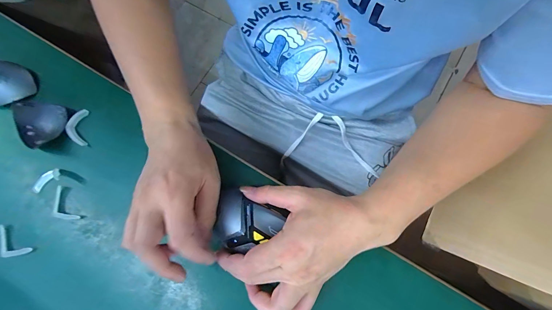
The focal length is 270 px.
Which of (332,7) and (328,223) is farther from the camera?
(332,7)

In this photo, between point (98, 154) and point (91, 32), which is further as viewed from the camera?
point (91, 32)

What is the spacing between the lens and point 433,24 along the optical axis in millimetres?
234

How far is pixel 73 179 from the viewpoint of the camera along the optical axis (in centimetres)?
33.8

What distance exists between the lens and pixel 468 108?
28.7 centimetres

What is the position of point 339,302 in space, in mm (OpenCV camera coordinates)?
(85, 198, 367)

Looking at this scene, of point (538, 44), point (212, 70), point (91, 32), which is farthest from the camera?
point (212, 70)

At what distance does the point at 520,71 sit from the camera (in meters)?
0.242

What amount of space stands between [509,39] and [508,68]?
31 mm

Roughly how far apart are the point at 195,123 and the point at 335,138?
24.3cm

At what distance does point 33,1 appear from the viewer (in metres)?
0.443

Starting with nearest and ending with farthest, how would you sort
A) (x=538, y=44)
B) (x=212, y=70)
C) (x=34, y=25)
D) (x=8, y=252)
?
(x=538, y=44)
(x=8, y=252)
(x=34, y=25)
(x=212, y=70)

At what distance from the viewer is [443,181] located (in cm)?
27.6

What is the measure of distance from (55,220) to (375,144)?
0.462 m

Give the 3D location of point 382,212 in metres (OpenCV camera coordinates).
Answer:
(0.102, 0.055, 0.262)

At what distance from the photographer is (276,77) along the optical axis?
0.395 metres

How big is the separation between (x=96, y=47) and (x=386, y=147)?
0.610 m

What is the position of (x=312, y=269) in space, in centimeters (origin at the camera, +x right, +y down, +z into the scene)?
(3.5, 10.8, 25.7)

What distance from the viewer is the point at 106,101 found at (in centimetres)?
36.2

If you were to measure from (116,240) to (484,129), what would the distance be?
1.367 feet

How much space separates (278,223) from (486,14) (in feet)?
0.817

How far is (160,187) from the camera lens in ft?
0.823

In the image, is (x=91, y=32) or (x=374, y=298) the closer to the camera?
(x=374, y=298)
